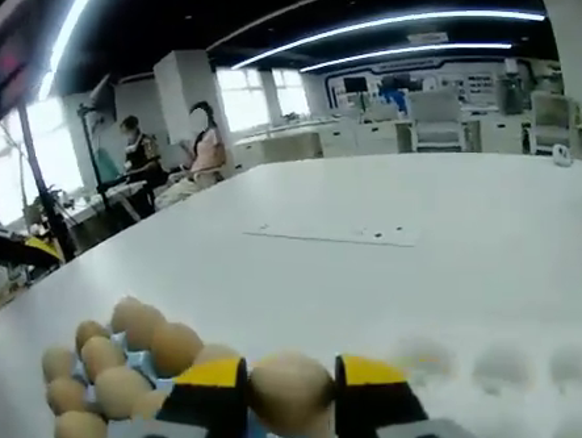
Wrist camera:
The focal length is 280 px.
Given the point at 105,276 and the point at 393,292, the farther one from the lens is the point at 105,276.
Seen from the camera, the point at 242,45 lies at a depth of 4476mm.
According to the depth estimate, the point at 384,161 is 768mm from the camera.
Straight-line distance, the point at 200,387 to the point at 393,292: 213mm.
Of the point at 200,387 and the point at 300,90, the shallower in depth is the point at 200,387.
